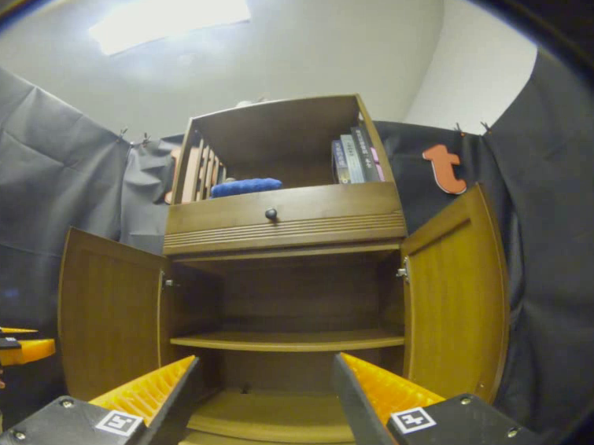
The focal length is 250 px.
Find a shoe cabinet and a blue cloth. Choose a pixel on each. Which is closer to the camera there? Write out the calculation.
Shoe cabinet: pixel (282, 225), depth ≈ 53.6 cm
Blue cloth: pixel (245, 186), depth ≈ 61.2 cm
Comparison: 53.6 < 61.2
Closer: shoe cabinet
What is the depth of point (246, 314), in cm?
88.2
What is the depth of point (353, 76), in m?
1.705
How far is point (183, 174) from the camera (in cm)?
71.1
